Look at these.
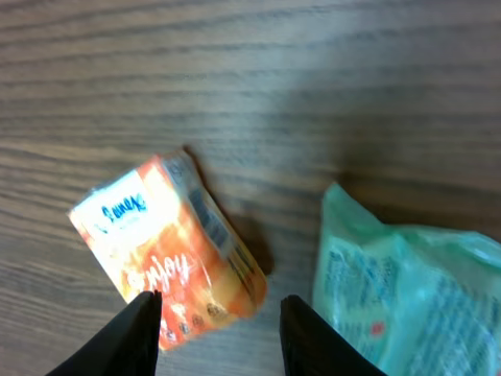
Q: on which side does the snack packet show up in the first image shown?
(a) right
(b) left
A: b
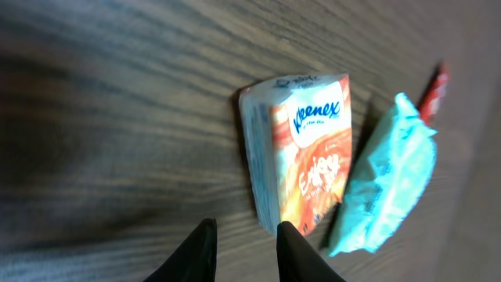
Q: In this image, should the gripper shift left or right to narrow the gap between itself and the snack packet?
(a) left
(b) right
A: b
